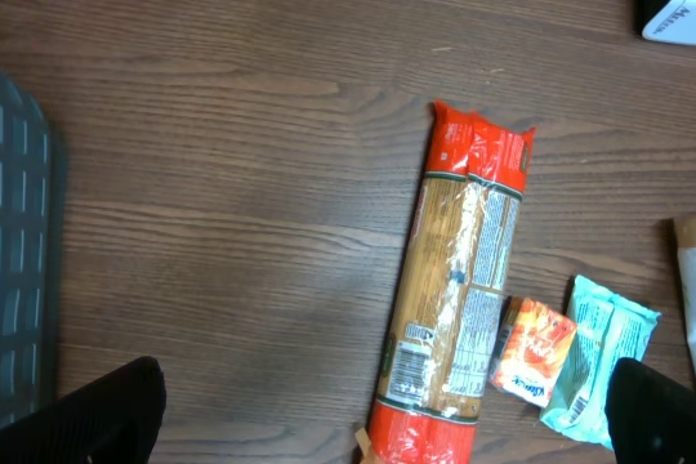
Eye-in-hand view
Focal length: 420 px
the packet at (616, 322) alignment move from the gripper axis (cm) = right 19.9 and down 14.8
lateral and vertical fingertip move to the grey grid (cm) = left 22.6 and up 2.0
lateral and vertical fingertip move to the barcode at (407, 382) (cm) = right 2.1 and down 16.7
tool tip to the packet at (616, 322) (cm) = 32.5
